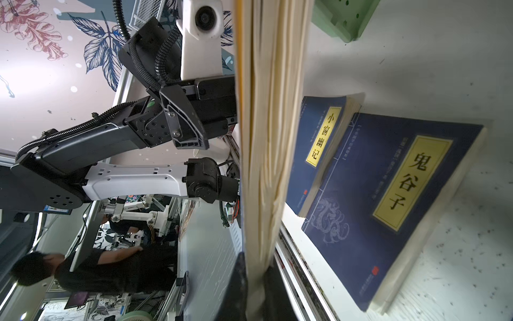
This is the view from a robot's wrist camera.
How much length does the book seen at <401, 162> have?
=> Estimated 18.3 cm.
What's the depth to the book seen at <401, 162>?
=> Maybe 19.0 cm.
